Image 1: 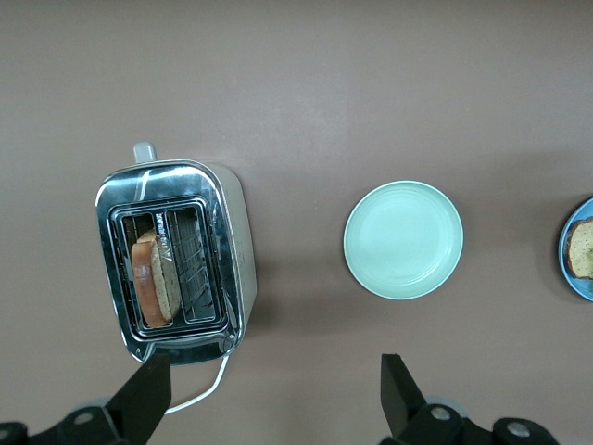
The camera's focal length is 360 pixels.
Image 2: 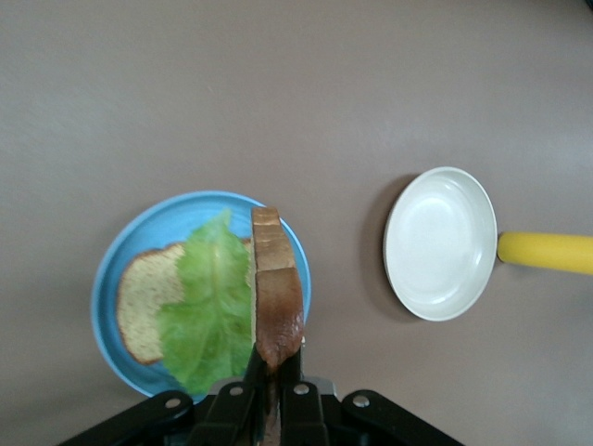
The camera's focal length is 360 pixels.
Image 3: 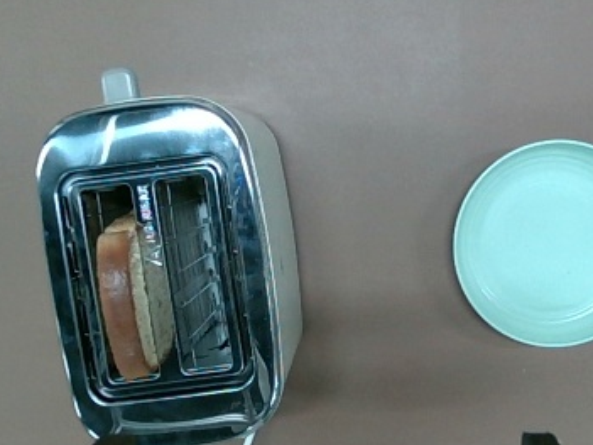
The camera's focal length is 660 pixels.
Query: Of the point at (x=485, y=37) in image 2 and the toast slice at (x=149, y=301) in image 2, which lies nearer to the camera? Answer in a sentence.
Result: That's the toast slice at (x=149, y=301) in image 2.
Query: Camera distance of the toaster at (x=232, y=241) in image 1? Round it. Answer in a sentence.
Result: I'd say 42 centimeters.
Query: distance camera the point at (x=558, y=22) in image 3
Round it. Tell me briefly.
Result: Close to 59 centimeters.
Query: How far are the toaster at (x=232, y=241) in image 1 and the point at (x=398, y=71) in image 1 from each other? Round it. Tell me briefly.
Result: Close to 39 centimeters.
